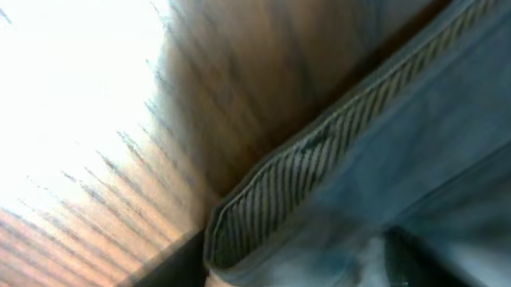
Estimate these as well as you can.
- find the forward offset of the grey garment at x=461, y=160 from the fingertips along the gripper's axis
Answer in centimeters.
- about 0.7 cm
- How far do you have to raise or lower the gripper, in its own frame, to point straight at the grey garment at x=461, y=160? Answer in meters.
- 0.026 m up
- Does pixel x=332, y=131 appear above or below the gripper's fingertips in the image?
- above
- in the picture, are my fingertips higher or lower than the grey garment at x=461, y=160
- lower
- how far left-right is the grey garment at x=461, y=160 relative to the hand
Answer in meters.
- 0.048 m to the right
